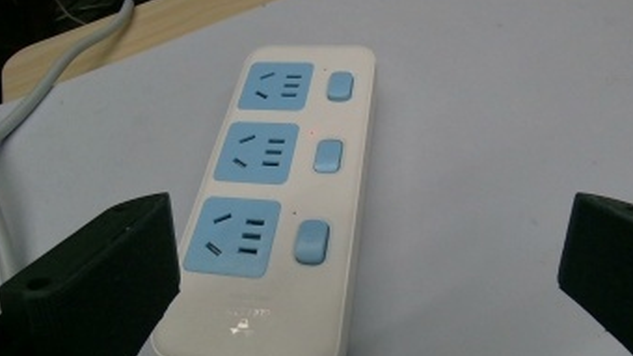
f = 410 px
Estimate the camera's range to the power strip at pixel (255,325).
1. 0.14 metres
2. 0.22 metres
1
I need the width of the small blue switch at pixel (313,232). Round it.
0.01 metres.
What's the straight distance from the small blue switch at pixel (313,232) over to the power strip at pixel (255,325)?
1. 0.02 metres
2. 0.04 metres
2
